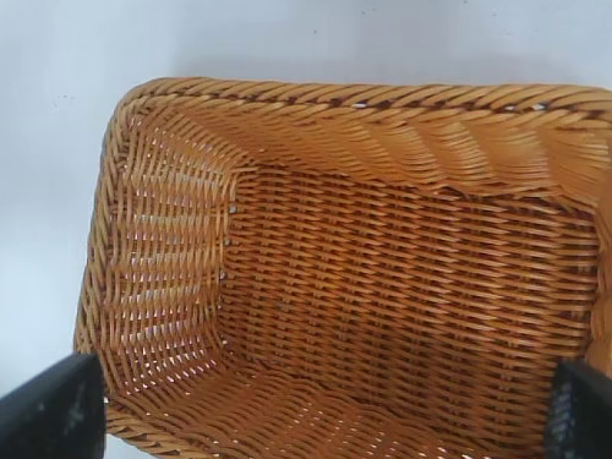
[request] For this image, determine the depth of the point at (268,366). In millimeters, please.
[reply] approx. 363 mm
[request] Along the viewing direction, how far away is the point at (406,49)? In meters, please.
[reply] approx. 0.333 m
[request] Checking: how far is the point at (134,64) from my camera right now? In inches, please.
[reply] approx. 17.6 in
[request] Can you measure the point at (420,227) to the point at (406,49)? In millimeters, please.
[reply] approx. 96 mm
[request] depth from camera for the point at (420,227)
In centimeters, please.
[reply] approx. 31.6 cm
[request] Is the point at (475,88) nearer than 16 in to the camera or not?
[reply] yes
